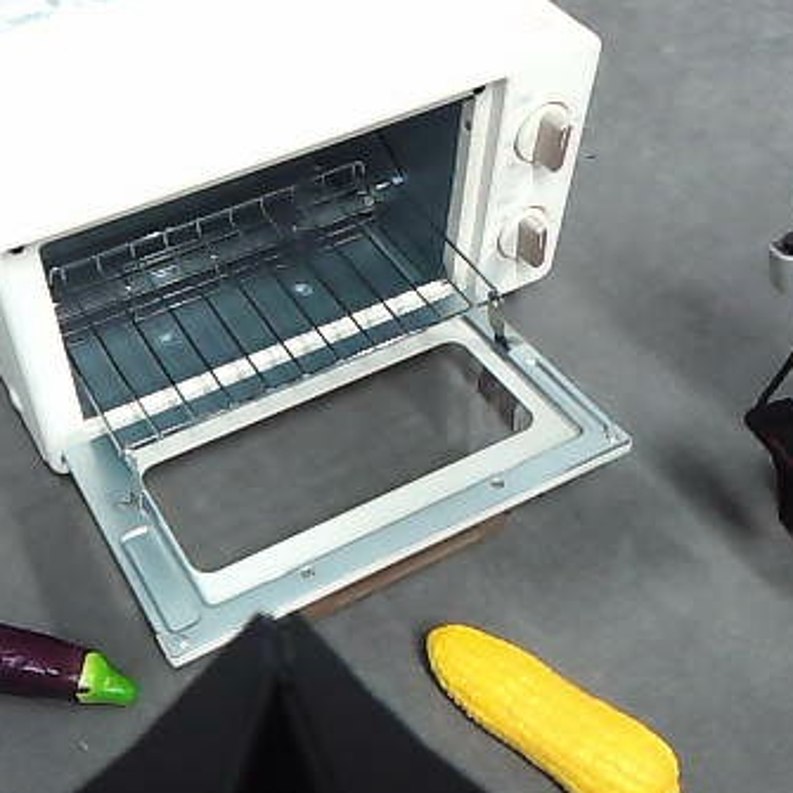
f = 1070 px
The approach-axis offset between the TCP and the yellow corn cob is 13.0 inches.
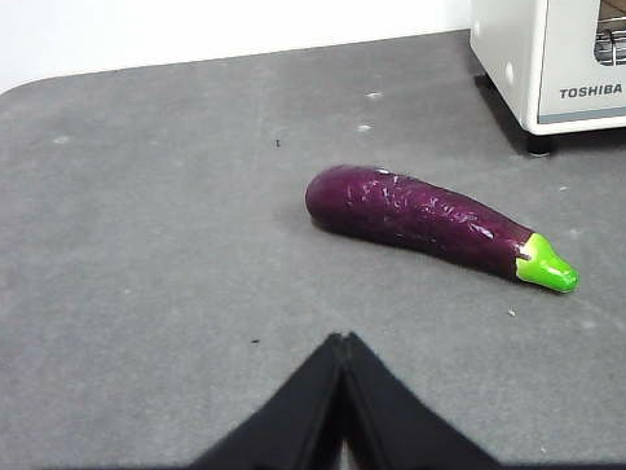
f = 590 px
The approach-axis offset between the TCP and the oven at (617, 26) is 11.2 inches.
